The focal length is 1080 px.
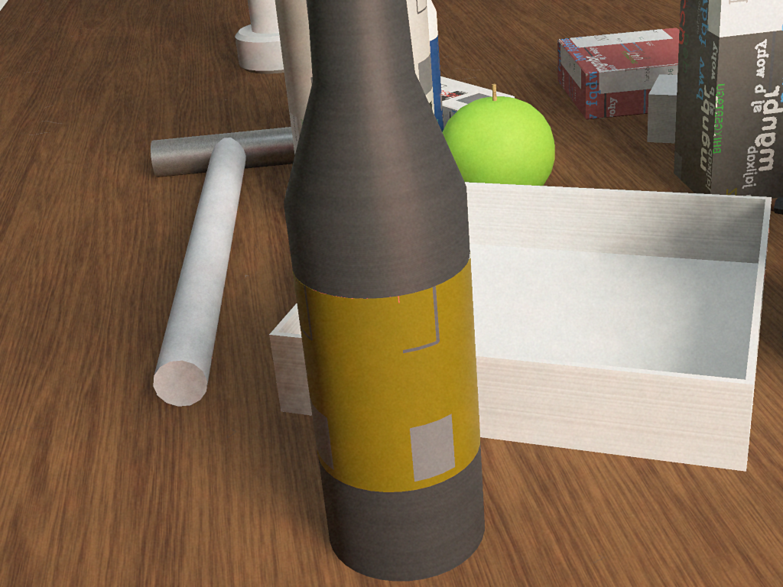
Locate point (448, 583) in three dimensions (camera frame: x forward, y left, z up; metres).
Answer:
(0.386, -0.020, -0.104)

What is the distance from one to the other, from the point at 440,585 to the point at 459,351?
0.293 ft

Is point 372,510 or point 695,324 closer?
point 372,510

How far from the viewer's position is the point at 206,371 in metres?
0.503

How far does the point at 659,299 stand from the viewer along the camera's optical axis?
1.823 ft

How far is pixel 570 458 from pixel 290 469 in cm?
11.7

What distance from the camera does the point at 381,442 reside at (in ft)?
1.187

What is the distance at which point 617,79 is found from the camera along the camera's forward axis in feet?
2.675

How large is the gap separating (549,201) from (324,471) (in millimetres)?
272

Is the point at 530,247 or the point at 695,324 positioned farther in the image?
the point at 530,247

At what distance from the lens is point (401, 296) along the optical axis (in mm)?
337

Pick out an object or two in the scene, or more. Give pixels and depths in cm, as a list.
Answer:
- tray [609, 311]: 54.9 cm
- box [615, 69]: 81.2 cm

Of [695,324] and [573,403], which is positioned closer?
[573,403]

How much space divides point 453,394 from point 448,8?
3.006 ft

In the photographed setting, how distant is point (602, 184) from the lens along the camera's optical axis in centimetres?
70.9

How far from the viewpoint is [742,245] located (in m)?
0.581

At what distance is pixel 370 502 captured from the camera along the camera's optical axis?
0.375 metres

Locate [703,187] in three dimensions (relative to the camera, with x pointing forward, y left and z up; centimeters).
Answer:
(66.6, -19.2, 6.5)
